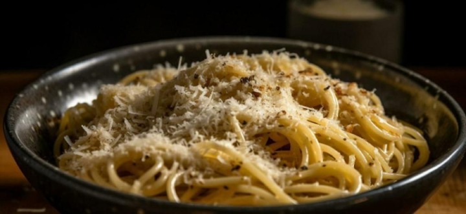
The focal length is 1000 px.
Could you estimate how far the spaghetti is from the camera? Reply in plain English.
That's 40.5 centimetres.
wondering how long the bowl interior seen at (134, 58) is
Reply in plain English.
Looks like 21.1 centimetres.
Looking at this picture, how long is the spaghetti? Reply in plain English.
Estimated 15.3 centimetres.
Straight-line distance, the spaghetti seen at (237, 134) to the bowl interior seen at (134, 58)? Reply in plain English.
That's roughly 15.1 centimetres.
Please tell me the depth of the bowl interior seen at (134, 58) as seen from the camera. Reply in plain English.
The camera is 54.1 centimetres from the bowl interior seen at (134, 58).
